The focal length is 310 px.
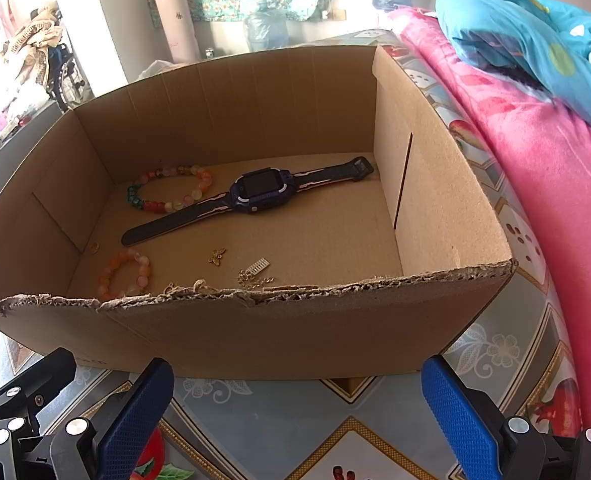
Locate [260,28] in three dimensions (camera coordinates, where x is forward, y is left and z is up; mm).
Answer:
(1590, 216, 1330)

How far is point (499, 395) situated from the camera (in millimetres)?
124

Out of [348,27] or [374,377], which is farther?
[348,27]

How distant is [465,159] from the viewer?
0.317 ft

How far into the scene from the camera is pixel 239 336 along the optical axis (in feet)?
0.318

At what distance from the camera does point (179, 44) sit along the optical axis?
162.9cm

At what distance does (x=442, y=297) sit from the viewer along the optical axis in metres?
0.076

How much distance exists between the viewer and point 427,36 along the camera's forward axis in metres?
0.481

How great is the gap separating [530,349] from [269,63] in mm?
275

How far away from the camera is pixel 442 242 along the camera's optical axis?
123 mm

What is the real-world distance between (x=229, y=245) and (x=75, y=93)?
7.682ft

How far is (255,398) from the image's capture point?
154mm

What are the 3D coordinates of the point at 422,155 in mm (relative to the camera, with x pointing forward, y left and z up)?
(140, -62, 43)

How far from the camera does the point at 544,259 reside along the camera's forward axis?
0.176 m

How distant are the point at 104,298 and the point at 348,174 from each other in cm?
22.6

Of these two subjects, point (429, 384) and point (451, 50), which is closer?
point (429, 384)

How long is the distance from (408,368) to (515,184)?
21.4cm

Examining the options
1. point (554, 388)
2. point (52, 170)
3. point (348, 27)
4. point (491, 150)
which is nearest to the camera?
point (554, 388)

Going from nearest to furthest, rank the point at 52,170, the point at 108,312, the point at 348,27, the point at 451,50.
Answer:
1. the point at 108,312
2. the point at 52,170
3. the point at 451,50
4. the point at 348,27

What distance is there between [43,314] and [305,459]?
0.469ft

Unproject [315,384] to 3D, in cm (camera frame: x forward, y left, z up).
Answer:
(15.7, -1.1, -7.9)

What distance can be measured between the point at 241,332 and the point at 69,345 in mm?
111

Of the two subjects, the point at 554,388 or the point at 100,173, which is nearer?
the point at 554,388
